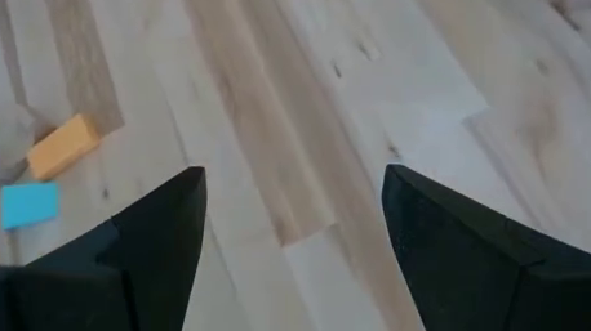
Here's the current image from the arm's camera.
Q: Suppose the image is cut down the middle and the two halves trade places. Would the light blue block at x=32, y=198 then sit in the right-hand half?
[A] no
[B] yes
A: [B] yes
Q: Taking the top-left corner as the origin, which would have the maximum y pixel coordinate, the orange block at x=63, y=147 or the light blue block at x=32, y=198?
[A] the light blue block
[B] the orange block
A: [A] the light blue block
